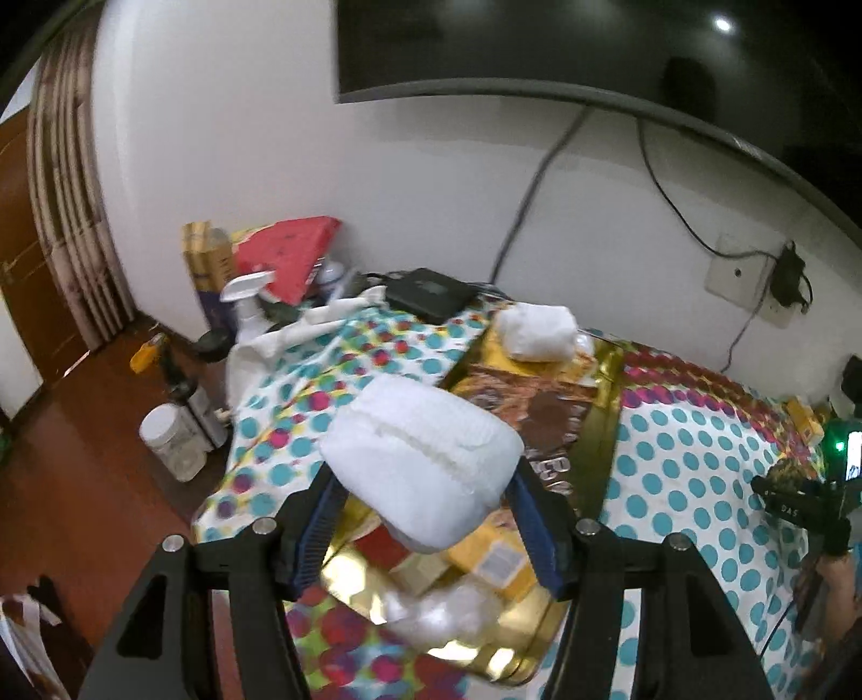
[INFO] distance between the white towel located at (531, 331) and the white jar located at (181, 448): 48.9 centimeters
[INFO] distance between the spray bottle located at (183, 390) and the gold tray located at (522, 635): 47.9 centimeters
[INFO] the white jar located at (181, 448) range from camera: 38.3 centimeters
[INFO] required jaw opening for the white towel located at (531, 331): 4.9 centimeters
[INFO] farther one between the spray bottle located at (183, 390) and the white towel located at (531, 331): the spray bottle
